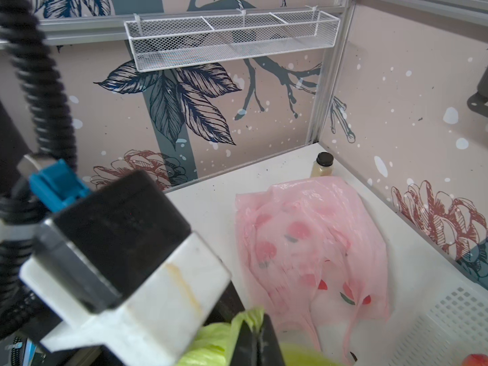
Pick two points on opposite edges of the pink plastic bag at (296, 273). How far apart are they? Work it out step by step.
Real span ≈ 30.0 cm
Edge pixels: (246, 281), (386, 259)
Apparent span = √((386 − 246)² + (281 − 259)²) = 142 px
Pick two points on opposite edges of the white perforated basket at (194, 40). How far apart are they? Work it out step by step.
Real span ≈ 45.2 cm
Edge pixels: (129, 44), (337, 33)
Apparent span = √((337 − 129)² + (44 − 33)²) = 208 px
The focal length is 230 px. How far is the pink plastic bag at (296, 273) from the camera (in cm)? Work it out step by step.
Distance = focal length × real span / apparent span = 230 × 30.0 / 142 = 48.6 cm
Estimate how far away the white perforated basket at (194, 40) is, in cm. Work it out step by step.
Distance = focal length × real span / apparent span = 230 × 45.2 / 208 = 50.0 cm
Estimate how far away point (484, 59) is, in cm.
41.9
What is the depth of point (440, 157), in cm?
53.2
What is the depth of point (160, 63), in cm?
41.4
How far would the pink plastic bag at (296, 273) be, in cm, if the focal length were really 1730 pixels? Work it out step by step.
Distance = focal length × real span / apparent span = 1730 × 30.0 / 142 = 365.5 cm
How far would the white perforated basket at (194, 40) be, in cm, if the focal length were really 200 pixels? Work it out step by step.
Distance = focal length × real span / apparent span = 200 × 45.2 / 208 = 43.5 cm
